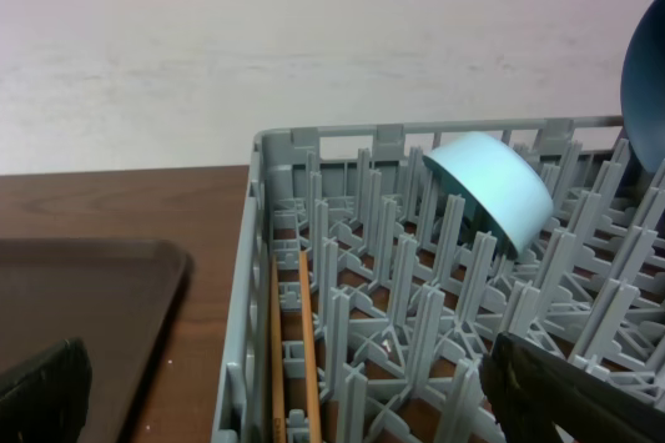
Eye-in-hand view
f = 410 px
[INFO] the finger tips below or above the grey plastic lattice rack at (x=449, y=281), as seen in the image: below
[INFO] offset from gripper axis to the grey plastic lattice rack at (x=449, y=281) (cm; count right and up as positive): [14.5, -12.0]
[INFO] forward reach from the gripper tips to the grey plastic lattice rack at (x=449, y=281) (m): 0.226
